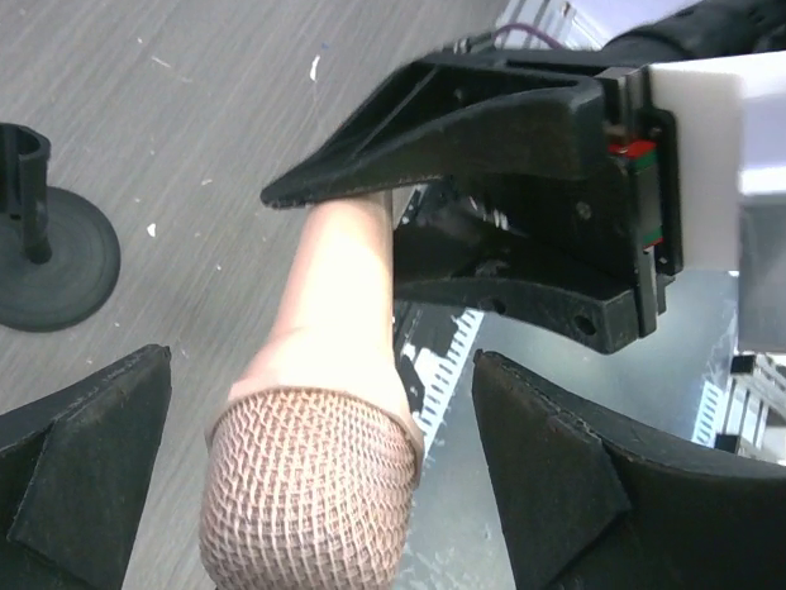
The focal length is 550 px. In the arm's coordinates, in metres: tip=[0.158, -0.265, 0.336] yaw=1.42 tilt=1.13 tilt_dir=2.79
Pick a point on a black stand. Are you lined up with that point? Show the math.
Black stand: at (36, 257)
Spot straight below the gripper: (319, 355)
Offset right in the image ≈ -0.105 m
Offset up in the image ≈ 0.092 m
Image right, in the arm's axes = (cos(yaw), sin(yaw)) = (cos(1.42), sin(1.42)) = (0.150, 0.989)
Image up, in the arm's axes = (-sin(yaw), cos(yaw)) = (-0.989, 0.150)
Move = offset right * image right + offset up * image up = -0.105 * (0.150, 0.989) + 0.092 * (-0.989, 0.150) = (-0.107, -0.090) m
Goal = tip + move = (0.158, -0.265) + (-0.107, -0.090) = (0.051, -0.355) m
Length of the move = sqrt((-0.107)^2 + (-0.090)^2) = 0.140 m
Lined up (within 0.02 m)? 0.140 >= 0.02, so no
